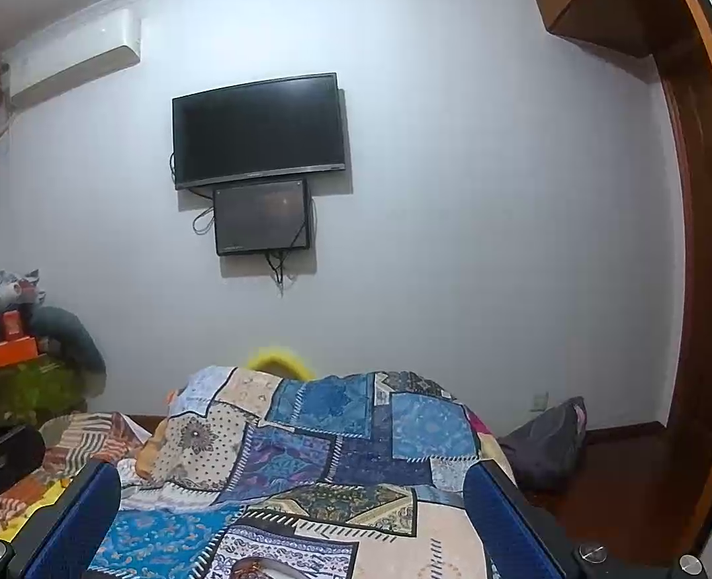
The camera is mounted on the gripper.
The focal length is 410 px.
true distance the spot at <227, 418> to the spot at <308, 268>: 92.8 centimeters.
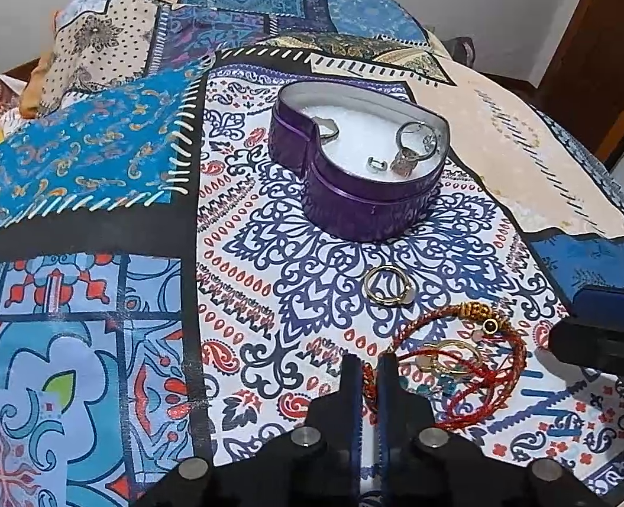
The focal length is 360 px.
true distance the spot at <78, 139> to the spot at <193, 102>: 8.9 centimeters.
